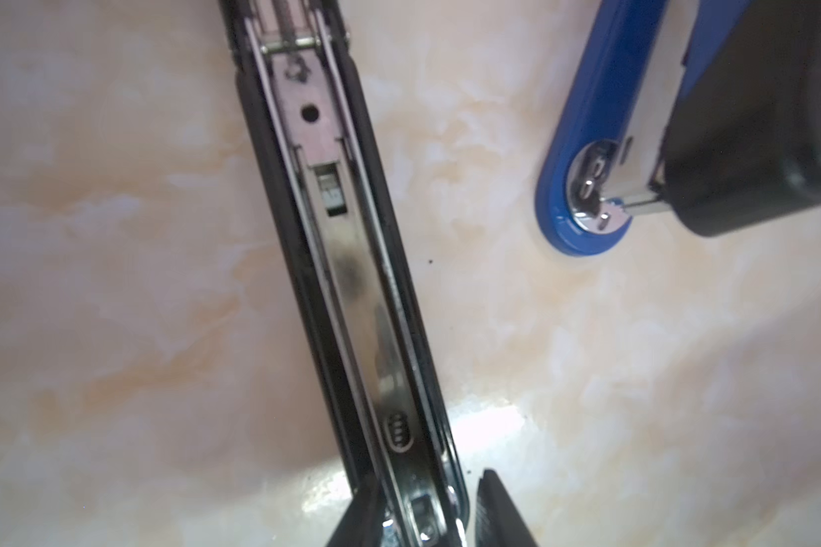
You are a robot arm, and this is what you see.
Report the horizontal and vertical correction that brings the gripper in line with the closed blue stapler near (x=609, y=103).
Slide 6.0 centimetres to the right and 9.2 centimetres up.
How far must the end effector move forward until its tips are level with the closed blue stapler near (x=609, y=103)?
6.2 centimetres.
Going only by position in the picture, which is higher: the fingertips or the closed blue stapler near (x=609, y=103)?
The closed blue stapler near (x=609, y=103) is higher in the picture.
